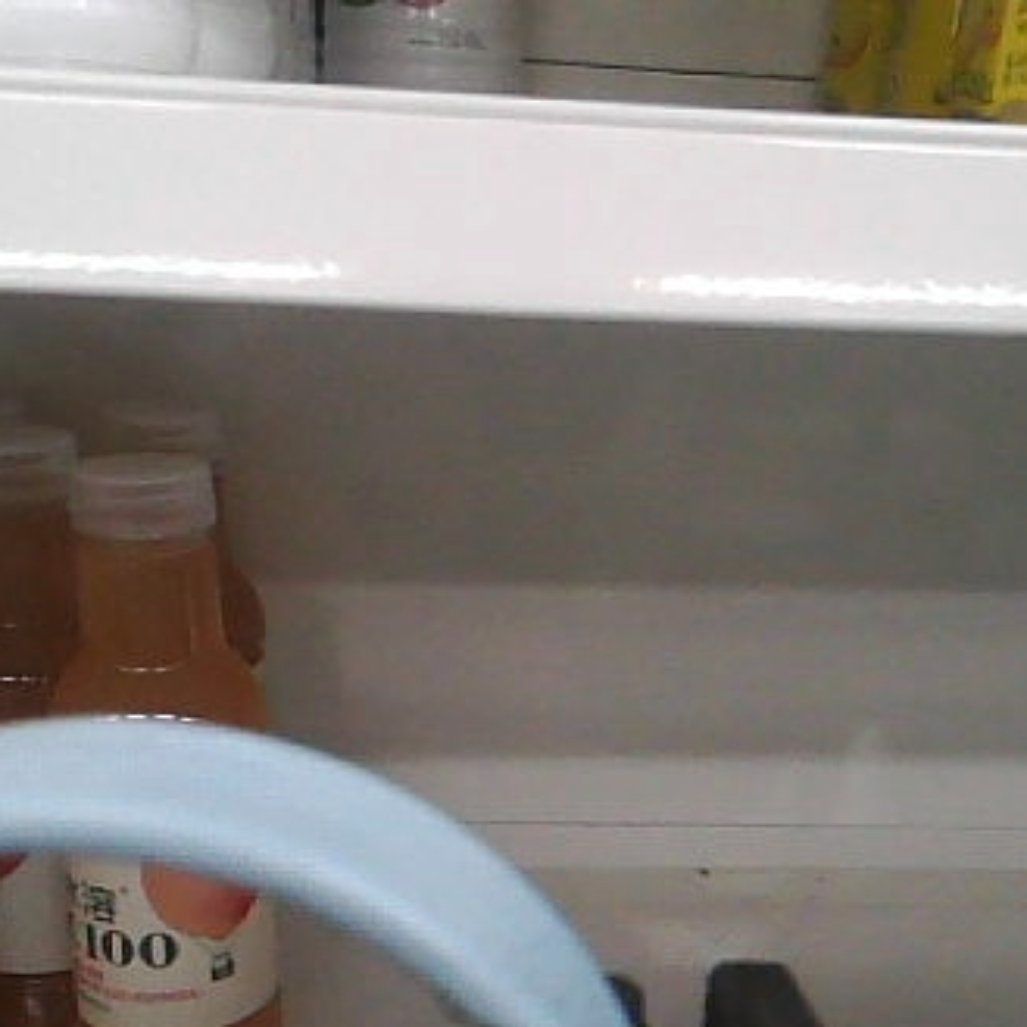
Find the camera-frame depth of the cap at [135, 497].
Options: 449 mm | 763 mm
449 mm
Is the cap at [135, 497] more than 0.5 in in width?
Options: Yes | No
Yes
